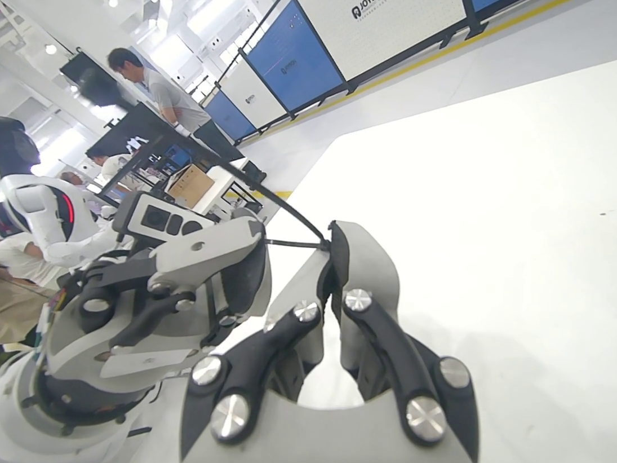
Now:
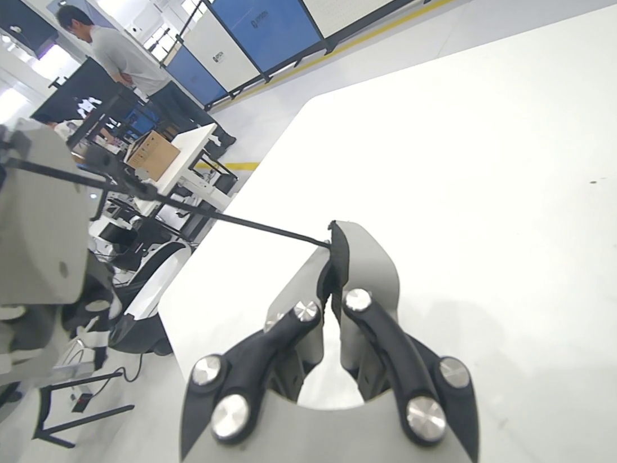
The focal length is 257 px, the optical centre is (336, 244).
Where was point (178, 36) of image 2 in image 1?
[217, 82]
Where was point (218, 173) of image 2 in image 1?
[244, 201]
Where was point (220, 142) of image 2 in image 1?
[248, 174]
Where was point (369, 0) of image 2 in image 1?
[388, 48]
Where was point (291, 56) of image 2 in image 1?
[315, 96]
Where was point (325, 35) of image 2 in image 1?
[347, 78]
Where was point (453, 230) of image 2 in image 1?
[475, 256]
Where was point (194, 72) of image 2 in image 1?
[228, 112]
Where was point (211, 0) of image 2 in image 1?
[247, 52]
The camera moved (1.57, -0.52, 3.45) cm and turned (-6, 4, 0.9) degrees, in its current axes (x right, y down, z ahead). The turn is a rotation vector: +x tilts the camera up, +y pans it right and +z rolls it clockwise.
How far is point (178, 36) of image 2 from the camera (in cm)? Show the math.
Same point in image 1: (217, 82)
Lens distortion: small
Corrected for the turn = (217, 82) rotated by (6, -4, -0.9) degrees = (181, 37)
Shift in x = 181 − 178 = 3 px, too small to triangulate
Estimated depth ≈ 331.2 cm
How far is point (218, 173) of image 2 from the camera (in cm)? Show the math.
Same point in image 1: (244, 201)
Lens distortion: small
Corrected for the turn = (244, 201) rotated by (6, -4, -0.9) degrees = (220, 173)
Shift in x = 220 − 218 = 2 px, too small to triangulate
Estimated depth ≈ 221.9 cm
